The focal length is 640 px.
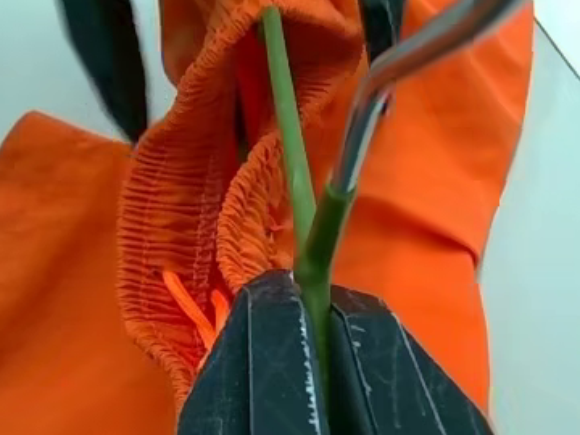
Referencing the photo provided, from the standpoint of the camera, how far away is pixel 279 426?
0.06 meters

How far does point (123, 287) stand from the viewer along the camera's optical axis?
16.0 centimetres

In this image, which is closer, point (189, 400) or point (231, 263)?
point (189, 400)

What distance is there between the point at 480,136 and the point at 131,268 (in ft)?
0.62

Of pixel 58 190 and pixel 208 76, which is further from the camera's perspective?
pixel 58 190

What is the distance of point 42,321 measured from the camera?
0.794 ft

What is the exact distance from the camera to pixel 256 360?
0.219 feet

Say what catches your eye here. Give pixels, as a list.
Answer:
- wire hanger (287, 99)

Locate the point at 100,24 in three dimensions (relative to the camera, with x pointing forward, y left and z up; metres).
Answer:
(0.176, 0.052, 0.053)

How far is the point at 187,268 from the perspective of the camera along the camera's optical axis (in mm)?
159

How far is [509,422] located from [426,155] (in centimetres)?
11.5

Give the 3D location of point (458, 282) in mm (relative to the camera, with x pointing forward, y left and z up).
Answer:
(253, -66, -26)

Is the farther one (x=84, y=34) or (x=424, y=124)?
(x=424, y=124)

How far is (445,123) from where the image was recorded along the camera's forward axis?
29.1 cm

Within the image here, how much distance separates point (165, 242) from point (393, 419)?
0.11 m

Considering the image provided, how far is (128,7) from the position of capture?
18.3 cm

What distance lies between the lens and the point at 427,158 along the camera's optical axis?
28.0cm

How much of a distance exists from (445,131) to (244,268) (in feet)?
0.57
